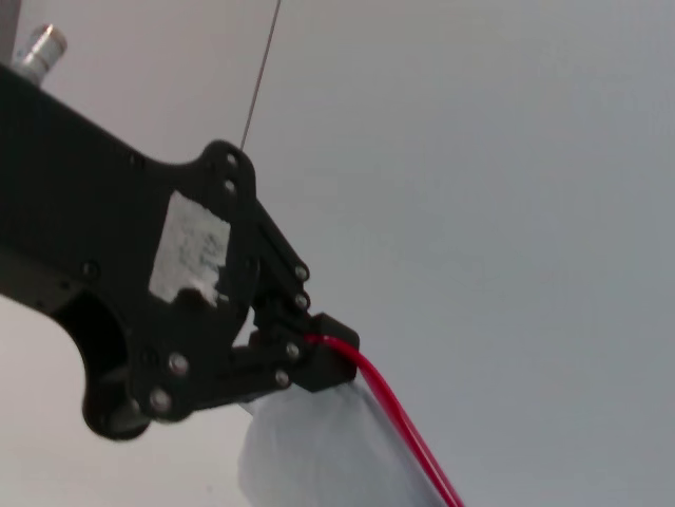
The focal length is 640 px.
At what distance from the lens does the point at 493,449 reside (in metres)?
0.412

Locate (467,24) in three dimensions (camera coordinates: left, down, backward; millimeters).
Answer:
(-74, -139, -389)

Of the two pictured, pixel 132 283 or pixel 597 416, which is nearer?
pixel 132 283

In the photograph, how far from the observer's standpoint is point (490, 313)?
0.405m

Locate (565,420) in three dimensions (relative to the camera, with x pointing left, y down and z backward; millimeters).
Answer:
(-133, 99, -386)

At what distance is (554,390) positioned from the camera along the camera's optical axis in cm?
38.8

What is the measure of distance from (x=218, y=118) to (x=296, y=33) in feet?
0.272

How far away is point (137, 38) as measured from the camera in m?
0.490

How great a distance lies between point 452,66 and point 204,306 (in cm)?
32.0

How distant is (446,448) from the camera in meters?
0.429

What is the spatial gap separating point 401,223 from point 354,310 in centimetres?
7.3

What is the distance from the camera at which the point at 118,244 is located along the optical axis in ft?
0.359

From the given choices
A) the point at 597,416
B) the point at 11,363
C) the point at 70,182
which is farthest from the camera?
the point at 11,363

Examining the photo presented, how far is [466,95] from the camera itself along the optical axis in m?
0.396

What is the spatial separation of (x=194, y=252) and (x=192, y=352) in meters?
0.019

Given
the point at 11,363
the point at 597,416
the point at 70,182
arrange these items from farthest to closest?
1. the point at 11,363
2. the point at 597,416
3. the point at 70,182

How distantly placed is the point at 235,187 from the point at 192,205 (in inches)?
0.53

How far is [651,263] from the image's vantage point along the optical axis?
1.165 feet

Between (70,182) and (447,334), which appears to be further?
(447,334)

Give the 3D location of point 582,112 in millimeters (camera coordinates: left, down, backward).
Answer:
(-135, -81, -367)

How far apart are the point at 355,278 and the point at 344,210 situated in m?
0.049

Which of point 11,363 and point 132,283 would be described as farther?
point 11,363

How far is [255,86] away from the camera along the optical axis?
1.481 feet
